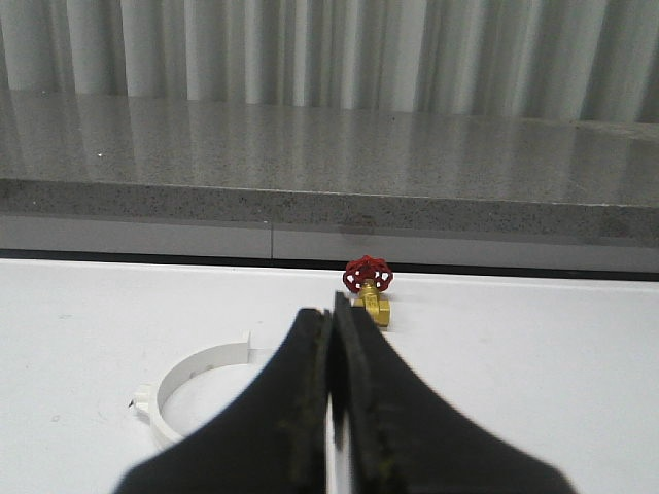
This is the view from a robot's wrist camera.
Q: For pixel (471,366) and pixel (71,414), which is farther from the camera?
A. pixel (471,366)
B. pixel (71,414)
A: A
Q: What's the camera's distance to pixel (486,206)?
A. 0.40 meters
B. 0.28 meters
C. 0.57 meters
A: C
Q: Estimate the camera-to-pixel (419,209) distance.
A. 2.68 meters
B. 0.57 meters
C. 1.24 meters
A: B
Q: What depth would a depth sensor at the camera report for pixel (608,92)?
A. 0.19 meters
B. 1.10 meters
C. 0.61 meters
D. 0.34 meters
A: B
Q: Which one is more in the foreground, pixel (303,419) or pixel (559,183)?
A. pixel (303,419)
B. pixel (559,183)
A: A
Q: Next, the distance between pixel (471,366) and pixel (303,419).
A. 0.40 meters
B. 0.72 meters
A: A
